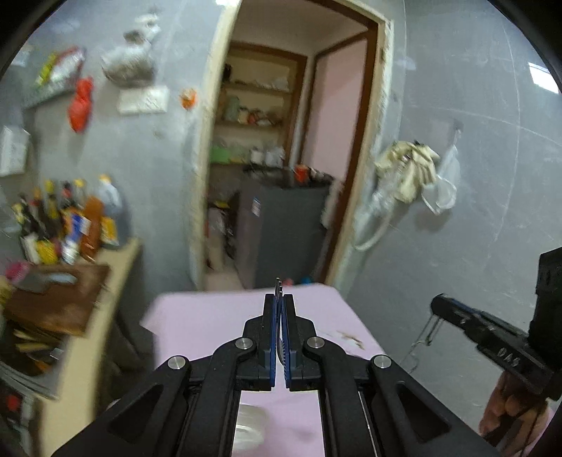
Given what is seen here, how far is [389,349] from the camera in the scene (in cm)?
87.8

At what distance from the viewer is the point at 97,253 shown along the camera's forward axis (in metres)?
0.541

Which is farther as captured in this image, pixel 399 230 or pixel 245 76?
pixel 245 76

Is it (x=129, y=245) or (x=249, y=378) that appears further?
(x=129, y=245)

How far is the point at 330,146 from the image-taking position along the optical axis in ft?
4.616

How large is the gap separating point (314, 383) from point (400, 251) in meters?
0.956

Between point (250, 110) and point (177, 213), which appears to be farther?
point (250, 110)

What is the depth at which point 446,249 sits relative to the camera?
0.631 metres

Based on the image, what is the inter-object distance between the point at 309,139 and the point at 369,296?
1.368 m

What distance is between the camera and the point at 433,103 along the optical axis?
57.9 centimetres

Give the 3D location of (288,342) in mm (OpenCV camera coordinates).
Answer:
(4, 38, 78)

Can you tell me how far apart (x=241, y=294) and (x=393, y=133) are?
37.39 inches

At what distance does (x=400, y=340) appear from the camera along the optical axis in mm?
821

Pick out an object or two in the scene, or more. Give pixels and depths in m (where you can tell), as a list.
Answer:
- metal fork (279,286)
- wooden counter (105,302): 0.398 m
- doorway (281,175)
- pink cloth (210,316): 0.459 m

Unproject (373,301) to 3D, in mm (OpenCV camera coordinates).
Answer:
(497, 290, 1019)

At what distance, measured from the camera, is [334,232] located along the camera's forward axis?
1131 mm

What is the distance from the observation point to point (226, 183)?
1.923m

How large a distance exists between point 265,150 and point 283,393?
203.1cm
